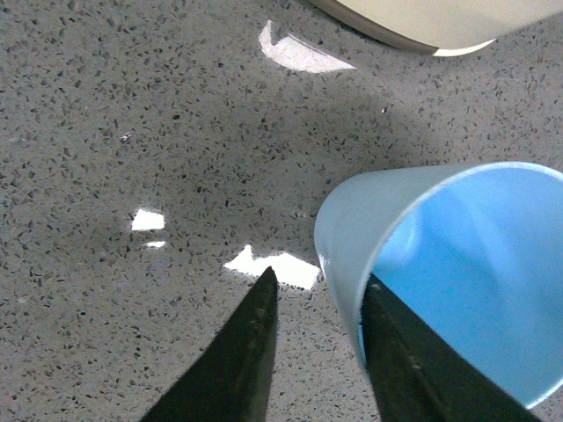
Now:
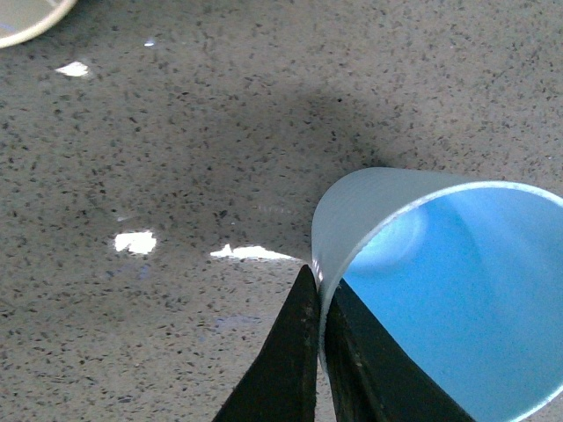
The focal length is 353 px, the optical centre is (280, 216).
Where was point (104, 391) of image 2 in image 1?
hidden
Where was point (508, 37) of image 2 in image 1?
out of view
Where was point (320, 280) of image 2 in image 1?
on the gripper
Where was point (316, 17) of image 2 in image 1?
out of view
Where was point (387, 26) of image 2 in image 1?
out of view
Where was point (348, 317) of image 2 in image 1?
on the gripper
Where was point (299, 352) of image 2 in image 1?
on the gripper
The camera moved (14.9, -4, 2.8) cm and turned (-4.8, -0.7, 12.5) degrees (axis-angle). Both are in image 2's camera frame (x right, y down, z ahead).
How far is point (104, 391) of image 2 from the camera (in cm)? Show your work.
Match in image 1: hidden, so can't triangulate
Depth ≈ 16.6 cm
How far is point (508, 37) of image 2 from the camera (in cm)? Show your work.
Match in image 1: out of view, so can't triangulate
Depth ≈ 18.1 cm
